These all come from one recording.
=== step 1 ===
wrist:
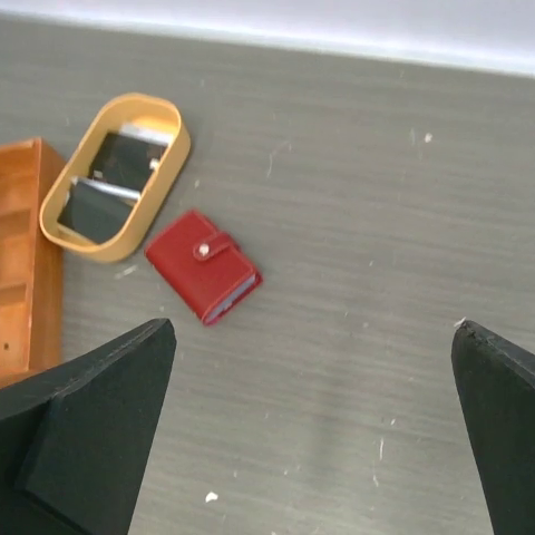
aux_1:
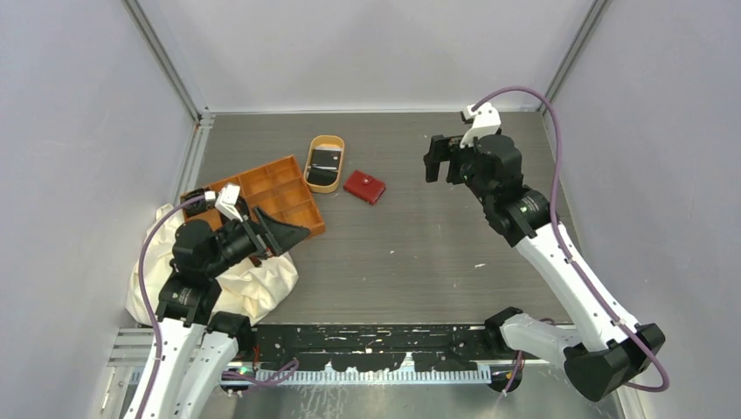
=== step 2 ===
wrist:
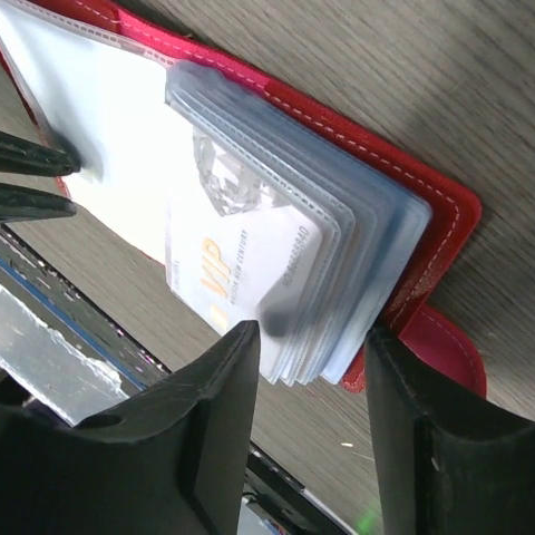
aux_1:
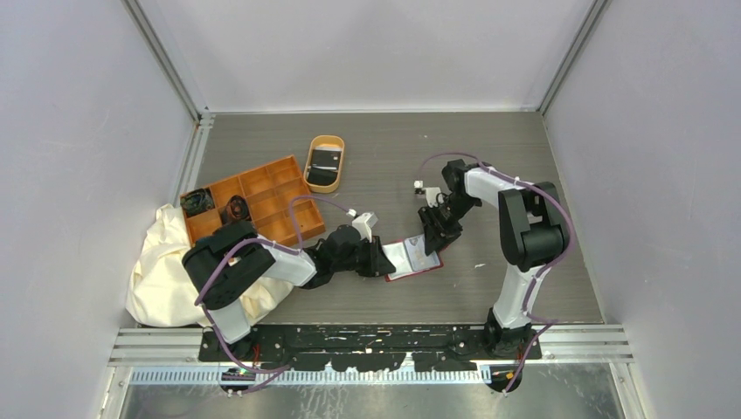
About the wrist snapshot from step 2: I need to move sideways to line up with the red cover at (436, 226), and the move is 3.0 cm right.
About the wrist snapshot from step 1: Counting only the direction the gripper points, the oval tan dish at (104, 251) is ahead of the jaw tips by 24.5 cm.
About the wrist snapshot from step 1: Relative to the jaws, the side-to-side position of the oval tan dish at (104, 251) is 21.1 cm left.
